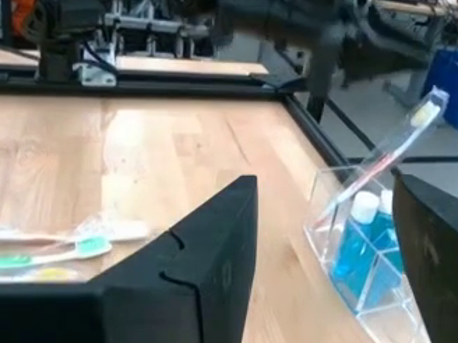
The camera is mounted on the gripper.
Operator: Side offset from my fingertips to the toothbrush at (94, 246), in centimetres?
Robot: left 18.7 centimetres
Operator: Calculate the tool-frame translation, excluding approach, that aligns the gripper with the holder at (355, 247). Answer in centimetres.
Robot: right 5.7 centimetres, then down 20.3 centimetres
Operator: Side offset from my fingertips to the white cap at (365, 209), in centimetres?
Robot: right 6.5 centimetres
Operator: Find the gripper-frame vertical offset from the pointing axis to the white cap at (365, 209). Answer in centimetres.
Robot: down 16.9 centimetres
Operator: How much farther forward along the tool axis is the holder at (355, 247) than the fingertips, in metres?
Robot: roughly 0.249 metres
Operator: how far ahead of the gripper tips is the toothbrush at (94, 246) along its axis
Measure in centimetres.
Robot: roughly 25.5 centimetres
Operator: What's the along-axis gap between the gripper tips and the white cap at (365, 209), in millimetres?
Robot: roughly 259 millimetres
